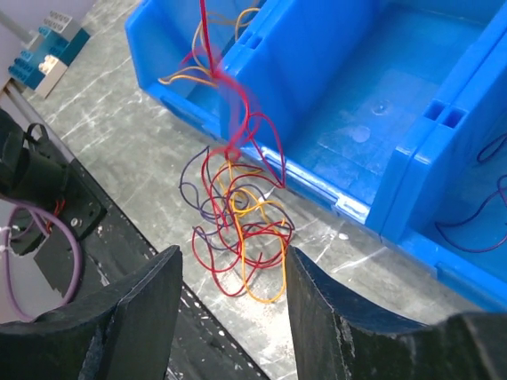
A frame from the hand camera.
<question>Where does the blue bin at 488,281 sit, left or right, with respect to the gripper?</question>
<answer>right</answer>
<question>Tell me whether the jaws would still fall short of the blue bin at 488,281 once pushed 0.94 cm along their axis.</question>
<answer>yes</answer>
